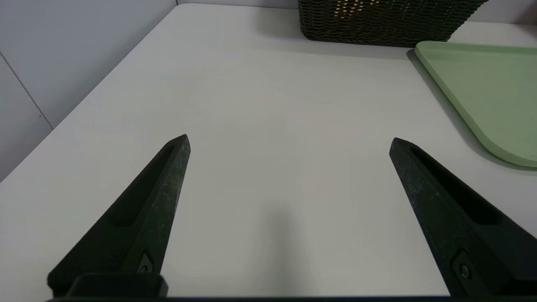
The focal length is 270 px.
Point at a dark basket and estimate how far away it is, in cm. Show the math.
Pixel: (386, 25)
Edge pixels: (299, 23), (463, 23)
Size in the image = 463 − 299 = 164 px
Actual size ≈ 24.3 cm
Depth = focal length × actual size / size in the image = 270 × 24.3 / 164 = 40.0 cm
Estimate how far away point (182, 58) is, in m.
0.383
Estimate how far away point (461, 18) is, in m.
0.391
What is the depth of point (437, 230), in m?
0.090
